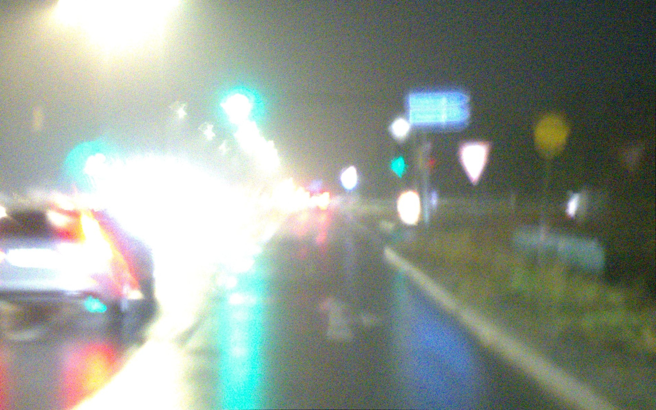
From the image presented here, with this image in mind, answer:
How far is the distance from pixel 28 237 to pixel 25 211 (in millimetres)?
397

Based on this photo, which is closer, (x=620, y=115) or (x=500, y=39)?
(x=620, y=115)

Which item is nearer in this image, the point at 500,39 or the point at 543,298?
the point at 543,298

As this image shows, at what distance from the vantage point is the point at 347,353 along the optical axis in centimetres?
1117

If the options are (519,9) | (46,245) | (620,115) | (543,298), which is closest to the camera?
(46,245)

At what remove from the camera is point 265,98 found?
50.1m

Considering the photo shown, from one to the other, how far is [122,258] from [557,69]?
3705 cm

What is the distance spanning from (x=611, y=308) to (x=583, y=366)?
4.87 meters

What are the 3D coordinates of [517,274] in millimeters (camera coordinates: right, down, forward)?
(3060, 1160, 18653)

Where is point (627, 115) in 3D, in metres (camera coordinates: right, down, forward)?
(9.45, -2.64, 36.70)

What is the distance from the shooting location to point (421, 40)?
48416mm

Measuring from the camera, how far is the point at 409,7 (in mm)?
48329

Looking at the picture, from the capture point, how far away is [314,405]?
8.52 m

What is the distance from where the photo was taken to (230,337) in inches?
486

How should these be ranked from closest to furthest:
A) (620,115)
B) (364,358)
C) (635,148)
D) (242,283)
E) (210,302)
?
(364,358)
(210,302)
(242,283)
(620,115)
(635,148)

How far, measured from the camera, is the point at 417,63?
48.5 meters

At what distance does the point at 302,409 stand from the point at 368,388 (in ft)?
3.52

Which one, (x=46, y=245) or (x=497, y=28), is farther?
(x=497, y=28)

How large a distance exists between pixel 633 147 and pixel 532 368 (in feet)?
111

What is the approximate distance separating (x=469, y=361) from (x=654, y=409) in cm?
4156

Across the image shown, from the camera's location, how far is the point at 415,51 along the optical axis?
48414 mm

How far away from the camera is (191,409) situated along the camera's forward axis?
8.24 m

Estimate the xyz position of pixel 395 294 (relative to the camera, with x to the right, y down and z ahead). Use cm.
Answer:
(290, 385, 4866)
